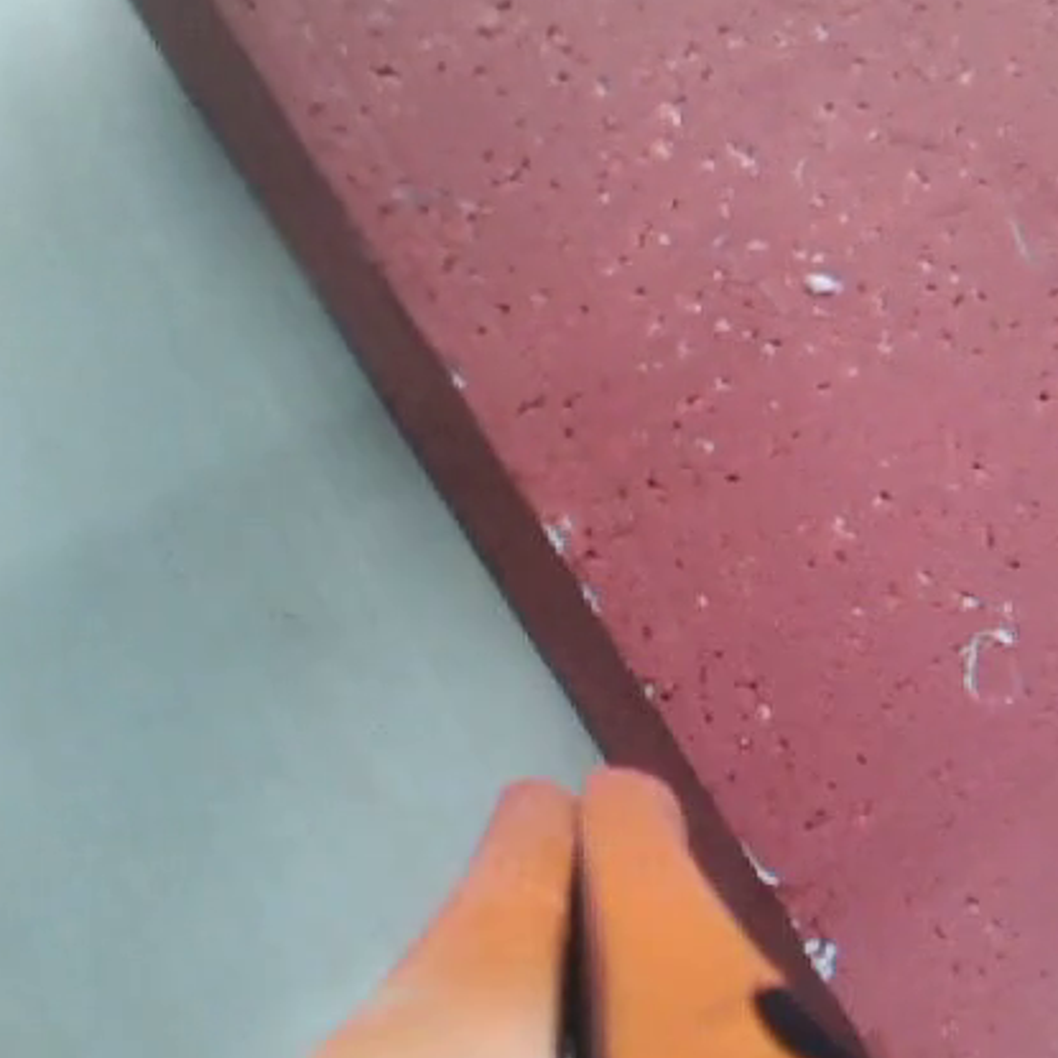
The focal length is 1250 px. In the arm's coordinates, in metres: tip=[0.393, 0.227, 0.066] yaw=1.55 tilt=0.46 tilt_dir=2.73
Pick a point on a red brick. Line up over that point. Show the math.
Red brick: pixel (985, 546)
Going straight down, the gripper lands at: (476, 770)
Error right in the picture ≈ 0.065 m
Error up in the picture ≈ 0.035 m
Picture right, in the arm's axes = (cos(yaw), sin(yaw)) = (cos(1.55), sin(1.55)) = (0.021, 1.000)
Picture up, in the arm's axes = (-sin(yaw), cos(yaw)) = (-1.000, 0.021)
Move = error right * picture right + error up * picture up = 0.065 * (0.021, 1.000) + 0.035 * (-1.000, 0.021) = (-0.034, 0.066) m
New position = tip + move = (0.393, 0.227) + (-0.034, 0.066) = (0.359, 0.293) m
Length of the move = sqrt((-0.034)^2 + 0.066^2) = 0.074 m
Lined up before the move (within 0.02 m)? 0.074 >= 0.02, so no
